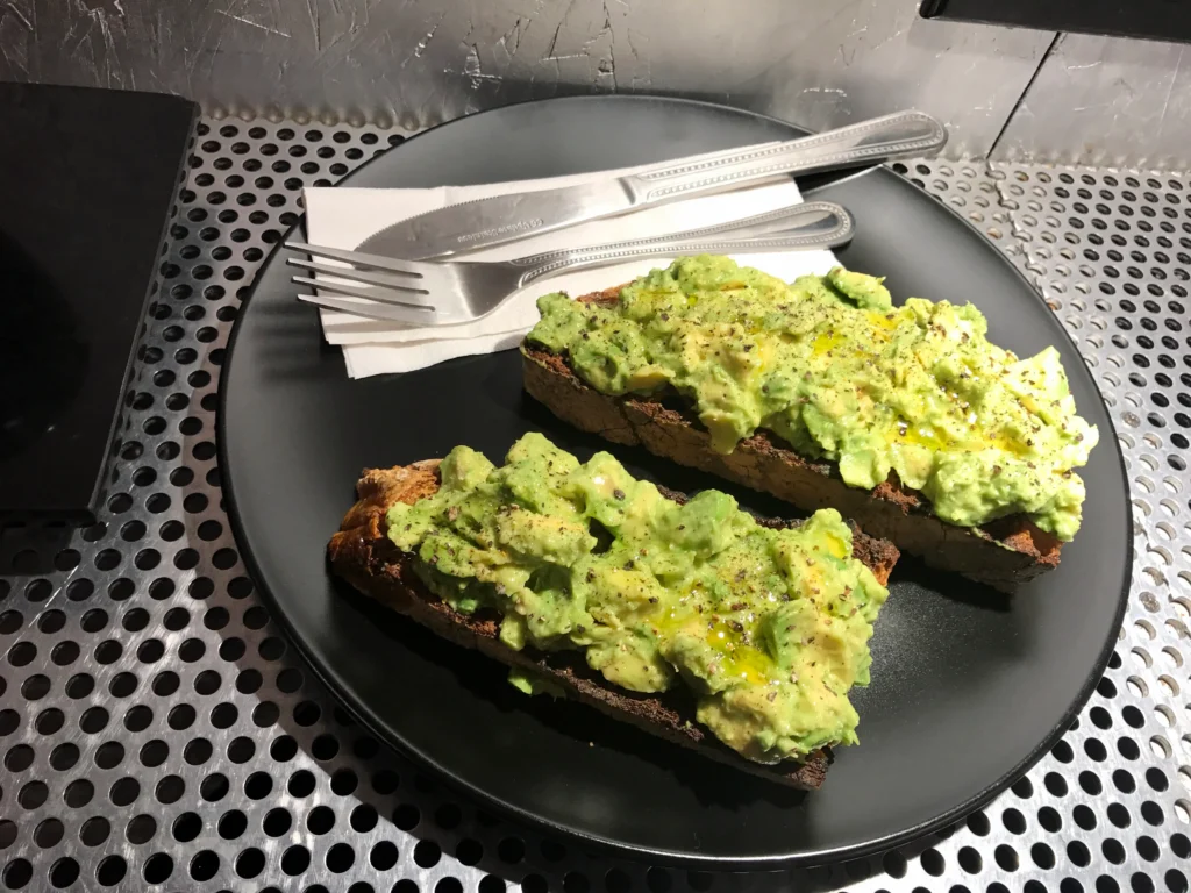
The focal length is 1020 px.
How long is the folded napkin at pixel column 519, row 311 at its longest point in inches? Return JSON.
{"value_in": 6.9}
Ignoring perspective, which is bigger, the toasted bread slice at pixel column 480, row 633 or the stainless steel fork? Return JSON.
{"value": "stainless steel fork"}
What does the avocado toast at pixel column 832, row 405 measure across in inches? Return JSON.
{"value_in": 2.8}
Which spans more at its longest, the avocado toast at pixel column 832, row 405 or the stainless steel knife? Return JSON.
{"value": "stainless steel knife"}
